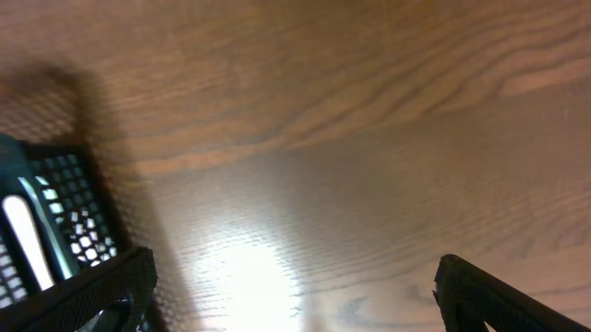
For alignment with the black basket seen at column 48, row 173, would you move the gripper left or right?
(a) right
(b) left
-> b
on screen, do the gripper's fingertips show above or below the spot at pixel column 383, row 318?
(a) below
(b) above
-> b
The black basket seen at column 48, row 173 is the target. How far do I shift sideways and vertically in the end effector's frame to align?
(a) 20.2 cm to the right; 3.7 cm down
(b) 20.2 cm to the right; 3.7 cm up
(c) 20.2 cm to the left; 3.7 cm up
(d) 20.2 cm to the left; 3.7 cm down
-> d
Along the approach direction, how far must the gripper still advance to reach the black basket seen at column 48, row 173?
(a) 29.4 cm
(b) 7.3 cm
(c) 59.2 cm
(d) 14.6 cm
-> d
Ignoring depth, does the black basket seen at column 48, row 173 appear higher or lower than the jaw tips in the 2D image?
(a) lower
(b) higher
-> b
